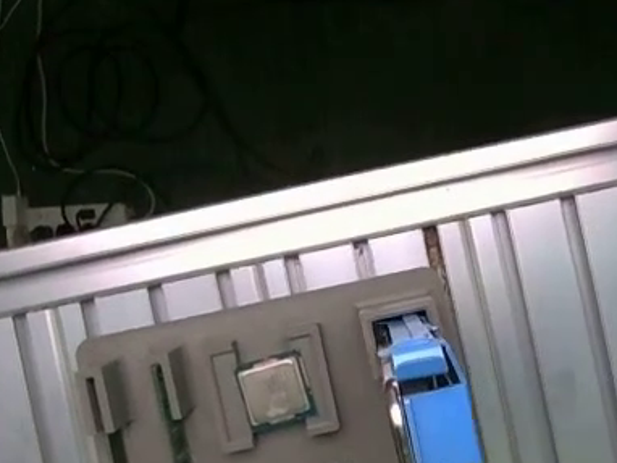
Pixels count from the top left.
Query: If the picture were rotated 90 degrees to the right, would the disk sit above or below the processor chip at pixel (270, 387)?
Result: Below
Query: Suppose scene points in front of the lens get negative z values. Which object's z is the maximum of the two, the processor chip at pixel (270, 387) or the disk?
Result: The disk
Query: If the disk is ranked as more distant from the camera than the processor chip at pixel (270, 387), is that ranking correct or wrong?
Result: Wrong
Query: If the two vertical halves of the frame changed places, would the disk be found to the right of the centre line?
Result: No
